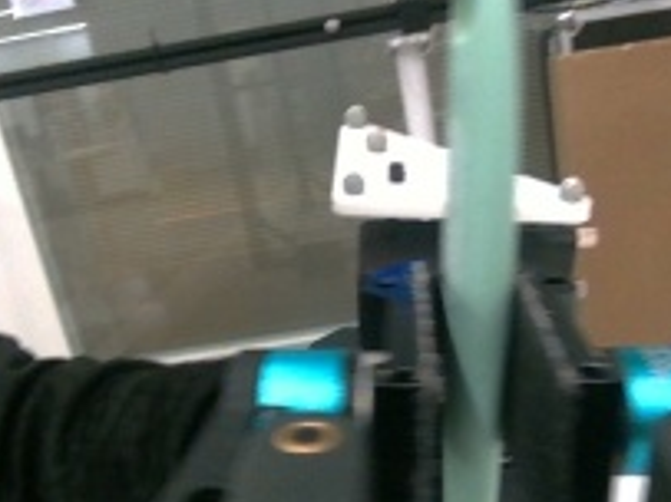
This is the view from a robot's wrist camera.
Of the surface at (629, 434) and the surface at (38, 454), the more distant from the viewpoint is the surface at (38, 454).
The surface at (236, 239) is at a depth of 2.50 m.
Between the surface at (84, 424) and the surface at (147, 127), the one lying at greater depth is the surface at (147, 127).
